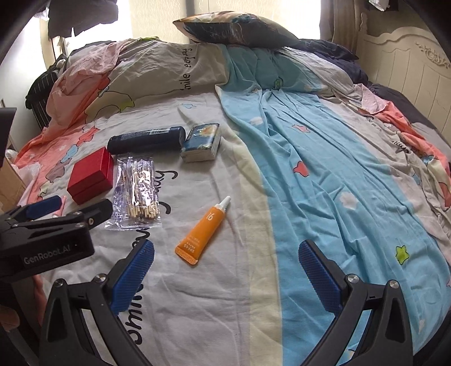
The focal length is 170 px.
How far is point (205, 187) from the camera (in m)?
0.196
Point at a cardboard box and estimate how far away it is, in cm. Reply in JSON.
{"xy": [91, 176], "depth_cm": 17.6}
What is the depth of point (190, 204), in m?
0.183
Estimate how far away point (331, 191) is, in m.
0.181
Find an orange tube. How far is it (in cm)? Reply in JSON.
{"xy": [190, 248], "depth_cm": 14.7}
